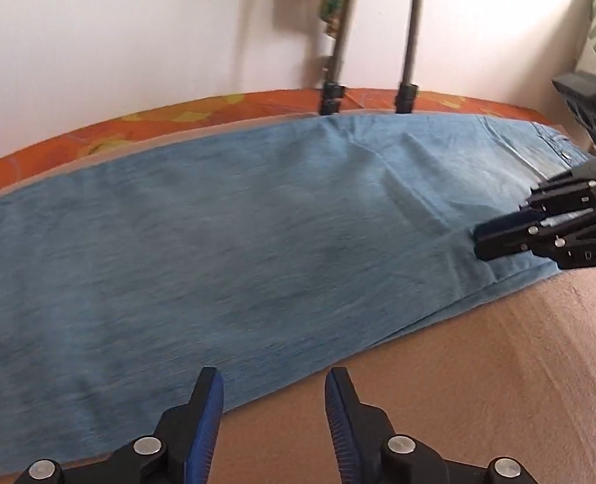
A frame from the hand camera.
How far is the spot at (x=413, y=255) from me, looking through this camera? Answer in m. Round it. Format: JSON
Answer:
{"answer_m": 0.25}
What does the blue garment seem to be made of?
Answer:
It seems to be made of denim.
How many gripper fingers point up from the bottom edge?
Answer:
Two
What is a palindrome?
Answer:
A palindrome is a word or phrase that reads the same forwards and backwards.
If I'm looking through this camera, how far away is the pants at (x=164, y=258)? Answer in m. Round it. Format: JSON
Answer:
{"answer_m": 0.22}
closest to cam between the spot at (x=398, y=393) and the spot at (x=432, y=131)? Format: JSON
Answer:
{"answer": "spot at (x=398, y=393)"}
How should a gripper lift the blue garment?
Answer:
Pinch an edge and lift gently
